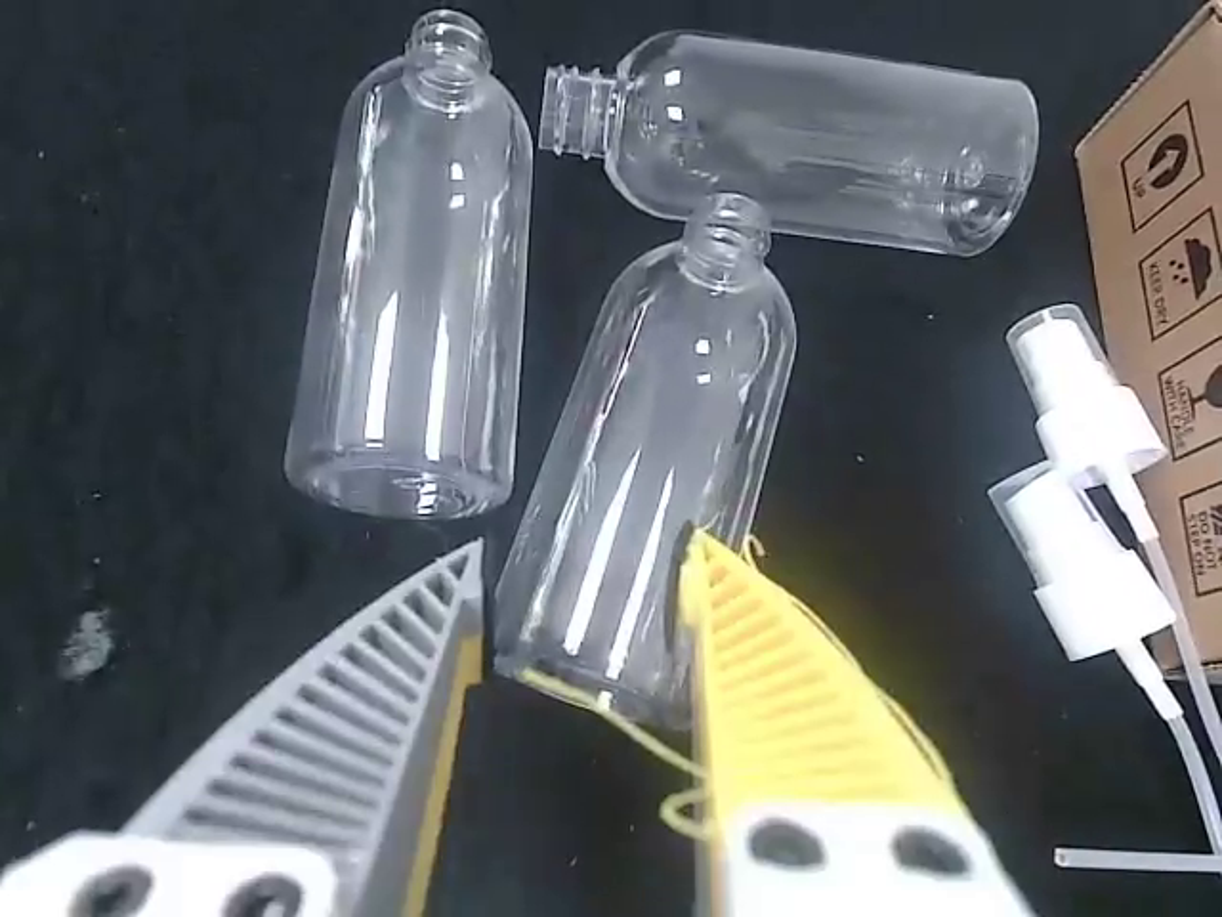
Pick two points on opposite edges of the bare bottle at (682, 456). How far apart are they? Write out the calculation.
True size ~ 4.3 cm
Edges: (560, 419), (761, 481)
Apparent size = sqrt((761 - 560)**2 + (481 - 419)**2) = 210 px
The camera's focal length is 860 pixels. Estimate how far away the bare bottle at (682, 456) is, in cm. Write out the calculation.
Depth = focal length * true size / apparent size = 860 * 4.3 / 210 = 17.6 cm
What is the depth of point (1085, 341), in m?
0.211
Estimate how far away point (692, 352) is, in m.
0.175
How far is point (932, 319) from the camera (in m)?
0.223
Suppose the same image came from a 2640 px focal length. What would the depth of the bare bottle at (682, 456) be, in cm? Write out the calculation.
Depth = focal length * true size / apparent size = 2640 * 4.3 / 210 = 54.1 cm
